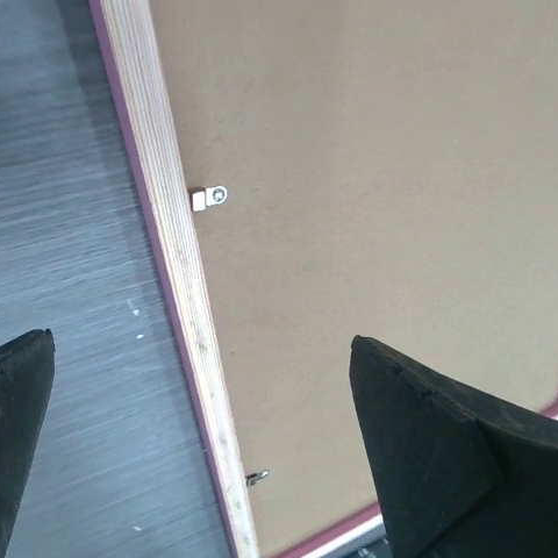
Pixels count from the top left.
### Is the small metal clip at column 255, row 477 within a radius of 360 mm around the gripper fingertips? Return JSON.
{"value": true}

